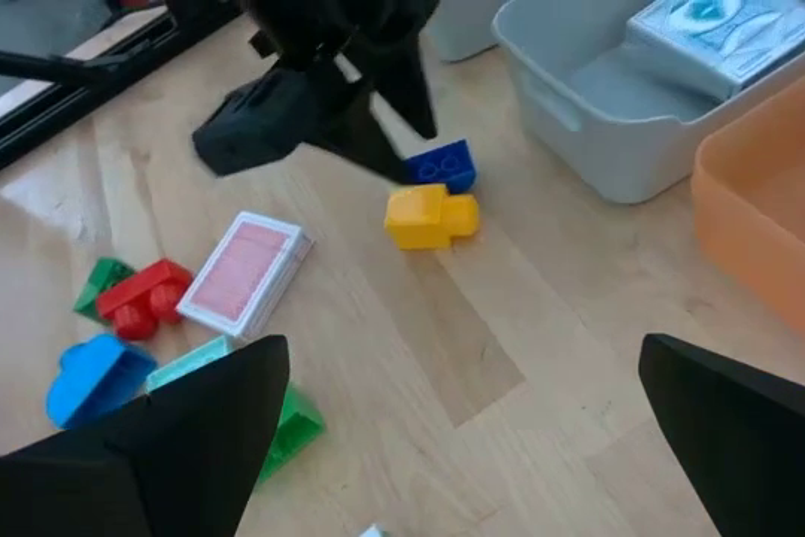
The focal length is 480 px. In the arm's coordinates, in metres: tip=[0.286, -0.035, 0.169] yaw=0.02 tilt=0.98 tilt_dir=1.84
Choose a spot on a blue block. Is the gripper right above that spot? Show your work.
Blue block: pixel (108, 366)
Where the gripper would land: (549, 477)
Offset right in the picture ≈ -0.279 m
Offset up in the picture ≈ 0.077 m
Picture right, in the arm's axes = (cos(yaw), sin(yaw)) = (cos(0.02), sin(0.02)) = (1.000, 0.020)
Picture up, in the arm's axes = (-sin(yaw), cos(yaw)) = (-0.020, 1.000)
Move = offset right × picture right + offset up × picture up = -0.279 × (1.000, 0.020) + 0.077 × (-0.020, 1.000) = (-0.281, 0.071) m
Goal = tip + move = (0.286, -0.035) + (-0.281, 0.071) = (0.005, 0.036) m
Distance to move = √((-0.281)² + 0.071²) = 0.290 m
Lined up (within 0.02 m)? 0.290 ≥ 0.02, so no
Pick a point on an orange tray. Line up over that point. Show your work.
Orange tray: pixel (787, 166)
Where the gripper would land: (549, 477)
Offset right in the picture ≈ 0.158 m
Offset up in the picture ≈ 0.158 m
Picture right, in the arm's axes = (cos(yaw), sin(yaw)) = (cos(0.02), sin(0.02)) = (1.000, 0.020)
Picture up, in the arm's axes = (-sin(yaw), cos(yaw)) = (-0.020, 1.000)
Move = offset right × picture right + offset up × picture up = 0.158 × (1.000, 0.020) + 0.158 × (-0.020, 1.000) = (0.155, 0.161) m
Goal = tip + move = (0.286, -0.035) + (0.155, 0.161) = (0.441, 0.126) m
Distance to move = √(0.155² + 0.161²) = 0.223 m
Lined up already (within 0.02 m)? 0.223 ≥ 0.02, so no
